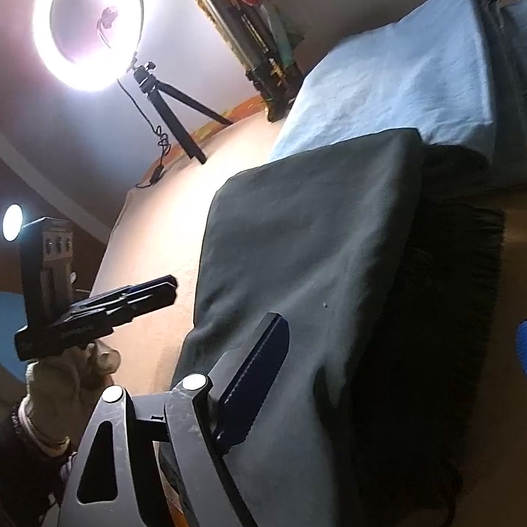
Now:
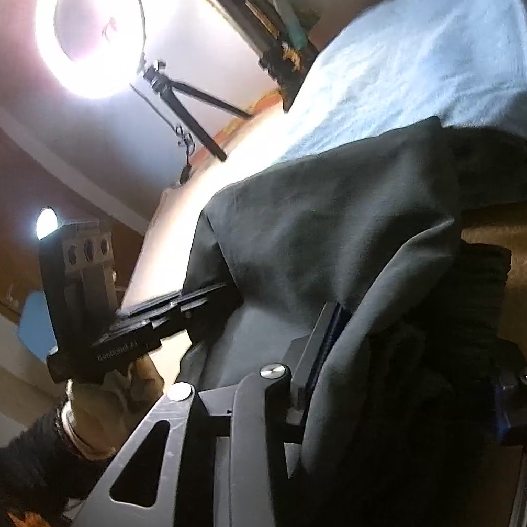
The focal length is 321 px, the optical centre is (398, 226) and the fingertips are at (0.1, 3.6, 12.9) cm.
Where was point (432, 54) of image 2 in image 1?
[414, 89]
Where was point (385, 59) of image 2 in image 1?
[371, 86]
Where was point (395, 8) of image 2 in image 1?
[376, 41]
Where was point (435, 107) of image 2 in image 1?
[422, 131]
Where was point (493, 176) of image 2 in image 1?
[456, 177]
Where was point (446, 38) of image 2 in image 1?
[424, 77]
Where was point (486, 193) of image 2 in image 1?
[449, 189]
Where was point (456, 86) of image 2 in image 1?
[435, 118]
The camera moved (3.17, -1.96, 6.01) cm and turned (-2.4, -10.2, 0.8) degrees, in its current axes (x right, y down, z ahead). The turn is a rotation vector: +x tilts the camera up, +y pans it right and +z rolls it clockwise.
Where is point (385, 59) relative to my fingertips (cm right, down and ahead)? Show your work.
In image 1: (371, 86)
Lens distortion: significant, but it mostly cancels in the depth
Corrected for the turn = (371, 86) rotated by (2.4, 10.2, -0.8) degrees = (426, 70)
Shift in x = 426 - 385 = 41 px
Pixels from centre = 426 - 398 = 28 px
Depth = (focal length * move right - pixels from centre * move ahead) / shift = (321 * 3.17 - 28 * 6.01) / 41 = (1017.57 - 168.28) / 41 = 849.29 / 41 = 20.7 cm
Right of the camera ≈ -0.9 cm
Down from the camera ≈ -11.9 cm
From the fingertips = (right, down, depth) - fingertips = (-0.9, -11.9, 20.7) - (0.1, 3.6, 12.9) = (-1.0, -15.5, 7.8) cm
Would the fingertips close on that exact spot? no
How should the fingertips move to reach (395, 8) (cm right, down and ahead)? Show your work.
In image 1: (376, 41)
Lens distortion: too large to triangulate
Depth ≈ 24.9 cm
Right of the camera ≈ -0.2 cm
Down from the camera ≈ -20.3 cm
From the fingertips = (right, down, depth) - fingertips = (-0.2, -20.3, 24.9) - (0.1, 3.6, 12.9) = (-0.3, -23.9, 12.0) cm
Would the fingertips close on that exact spot? no
